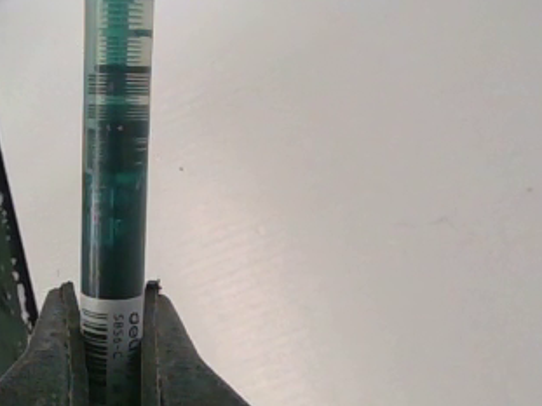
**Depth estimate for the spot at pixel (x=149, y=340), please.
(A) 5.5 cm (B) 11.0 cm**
(B)

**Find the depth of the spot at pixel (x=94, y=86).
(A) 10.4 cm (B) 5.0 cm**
(A)

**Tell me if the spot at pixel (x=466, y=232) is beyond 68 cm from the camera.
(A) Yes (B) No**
(B)

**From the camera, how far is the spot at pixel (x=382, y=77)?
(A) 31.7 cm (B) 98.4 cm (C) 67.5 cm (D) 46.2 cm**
(A)

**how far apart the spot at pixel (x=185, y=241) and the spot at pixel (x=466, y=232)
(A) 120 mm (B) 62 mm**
(A)

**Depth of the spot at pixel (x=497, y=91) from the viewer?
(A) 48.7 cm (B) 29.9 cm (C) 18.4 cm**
(B)

